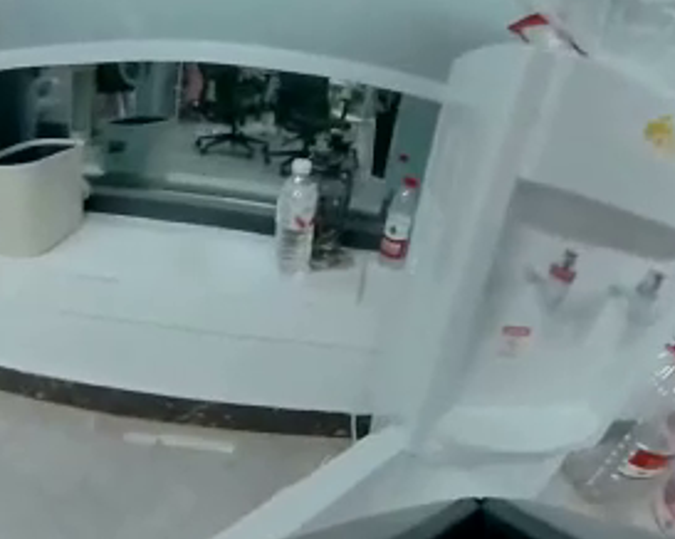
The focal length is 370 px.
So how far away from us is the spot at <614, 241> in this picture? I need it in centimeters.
Looks like 28.0 centimeters.
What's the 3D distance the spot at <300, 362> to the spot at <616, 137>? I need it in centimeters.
Estimated: 69.2 centimeters.
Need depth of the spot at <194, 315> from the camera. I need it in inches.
I'd estimate 29.9 inches.
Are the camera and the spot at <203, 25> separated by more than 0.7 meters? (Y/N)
Y
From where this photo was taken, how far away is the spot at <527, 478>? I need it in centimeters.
Somewhere near 49.4 centimeters.
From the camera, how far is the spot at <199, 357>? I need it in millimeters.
The spot at <199, 357> sits about 798 millimeters away.
